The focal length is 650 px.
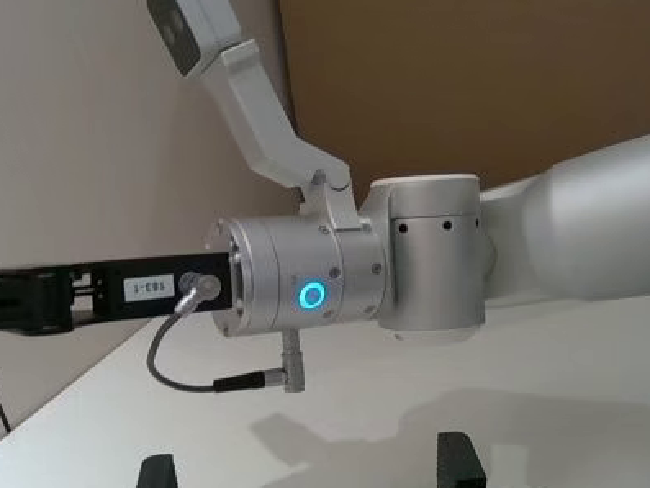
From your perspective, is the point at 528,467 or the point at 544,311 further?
the point at 544,311

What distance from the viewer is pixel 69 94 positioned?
587 mm

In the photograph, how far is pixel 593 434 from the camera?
1.542ft

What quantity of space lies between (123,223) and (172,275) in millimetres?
427

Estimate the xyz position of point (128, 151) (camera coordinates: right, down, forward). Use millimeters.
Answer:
(-206, -97, 662)

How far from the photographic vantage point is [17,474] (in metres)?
0.48

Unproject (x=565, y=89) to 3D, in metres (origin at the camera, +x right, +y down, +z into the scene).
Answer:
(0.281, -0.182, 0.775)

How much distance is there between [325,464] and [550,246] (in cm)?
24.0

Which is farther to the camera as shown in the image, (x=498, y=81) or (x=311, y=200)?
(x=498, y=81)

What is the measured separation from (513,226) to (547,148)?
20.07 inches

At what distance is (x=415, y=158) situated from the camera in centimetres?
88.9

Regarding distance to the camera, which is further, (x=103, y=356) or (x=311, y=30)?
(x=311, y=30)

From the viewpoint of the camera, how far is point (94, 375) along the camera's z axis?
0.61m

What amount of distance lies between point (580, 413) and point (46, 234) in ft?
1.55

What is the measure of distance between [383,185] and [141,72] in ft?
1.43

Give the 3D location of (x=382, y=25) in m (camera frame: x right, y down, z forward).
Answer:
(0.073, -0.283, 0.842)

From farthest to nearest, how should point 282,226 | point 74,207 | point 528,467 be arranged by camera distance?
1. point 74,207
2. point 528,467
3. point 282,226

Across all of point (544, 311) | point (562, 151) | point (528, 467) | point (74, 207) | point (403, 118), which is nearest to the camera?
point (528, 467)

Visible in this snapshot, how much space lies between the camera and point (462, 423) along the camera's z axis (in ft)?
1.63

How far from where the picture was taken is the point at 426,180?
0.32m

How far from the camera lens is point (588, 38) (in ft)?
2.45

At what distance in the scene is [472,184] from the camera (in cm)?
32.7

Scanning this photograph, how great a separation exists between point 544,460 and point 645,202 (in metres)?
0.22
